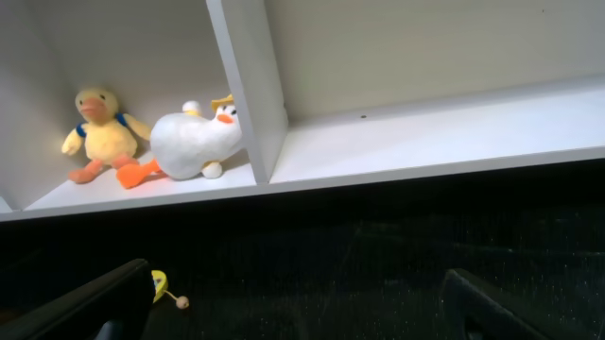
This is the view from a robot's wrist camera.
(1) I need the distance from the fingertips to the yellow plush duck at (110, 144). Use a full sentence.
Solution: Distance from the claw tips to the yellow plush duck at (110, 144) is estimated at 16.6 inches.
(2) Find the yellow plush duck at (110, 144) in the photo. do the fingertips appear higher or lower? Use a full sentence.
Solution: In the photo, the fingertips appear lower than the yellow plush duck at (110, 144).
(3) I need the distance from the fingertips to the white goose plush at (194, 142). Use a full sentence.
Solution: Distance from the claw tips to the white goose plush at (194, 142) is estimated at 10.7 inches.
